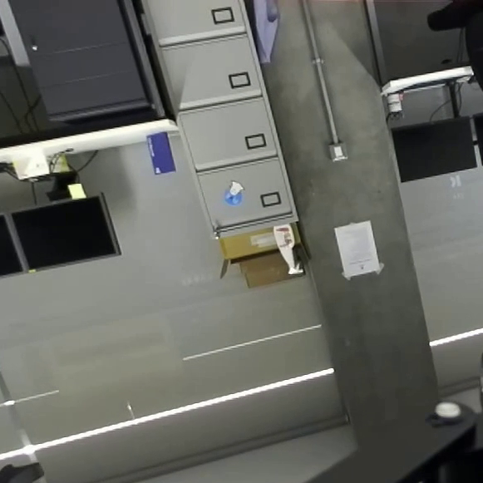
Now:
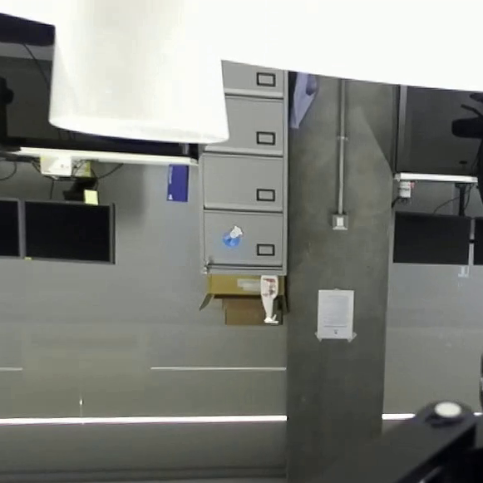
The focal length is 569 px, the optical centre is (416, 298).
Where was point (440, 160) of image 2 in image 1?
[422, 63]
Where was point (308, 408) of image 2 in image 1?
[354, 351]
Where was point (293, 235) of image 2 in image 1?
[294, 177]
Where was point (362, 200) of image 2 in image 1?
[355, 123]
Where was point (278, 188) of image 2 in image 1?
[266, 131]
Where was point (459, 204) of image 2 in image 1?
[452, 107]
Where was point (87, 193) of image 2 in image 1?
[71, 188]
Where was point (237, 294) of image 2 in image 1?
[253, 253]
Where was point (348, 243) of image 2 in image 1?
[352, 172]
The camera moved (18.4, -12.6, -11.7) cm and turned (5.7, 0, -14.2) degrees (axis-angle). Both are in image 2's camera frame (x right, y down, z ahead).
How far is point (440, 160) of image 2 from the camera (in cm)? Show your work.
In image 1: (422, 63)
Lens distortion: small
Without the rotation = (422, 63) rotated by (-5.7, 0, 14.2) degrees = (470, 135)
Parallax in x = 470 - 440 = 30 px
Pixels from centre = 470 - 416 = 54 px
Depth = (focal length * move right - pixels from centre * move ahead) / parallax = (569 * 18.4 - 54 * (-11.7)) / 30 = (10469.6 - (-631.8)) / 30 = 11101.4 / 30 = 370.0 cm
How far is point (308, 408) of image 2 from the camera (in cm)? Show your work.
In image 1: (354, 351)
Lens distortion: small
Without the rotation = (354, 351) rotated by (-5.7, 0, 14.2) degrees = (335, 391)
Parallax in x = 335 - 308 = 27 px
Pixels from centre = 335 - 416 = -81 px
Depth = (focal length * move right - pixels from centre * move ahead) / parallax = (569 * 18.4 - (-81) * (-11.7)) / 27 = (10469.6 - 947.7) / 27 = 9521.9 / 27 = 352.7 cm
